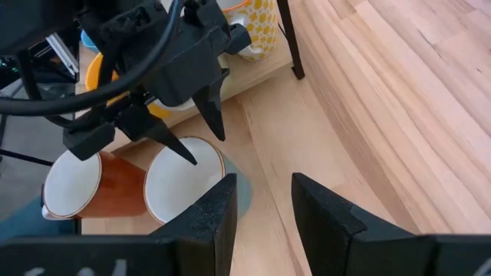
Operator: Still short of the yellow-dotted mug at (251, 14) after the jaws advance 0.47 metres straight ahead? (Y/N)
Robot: N.
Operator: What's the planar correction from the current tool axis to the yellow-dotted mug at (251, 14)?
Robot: 0.002 metres to the left, 0.090 metres up.
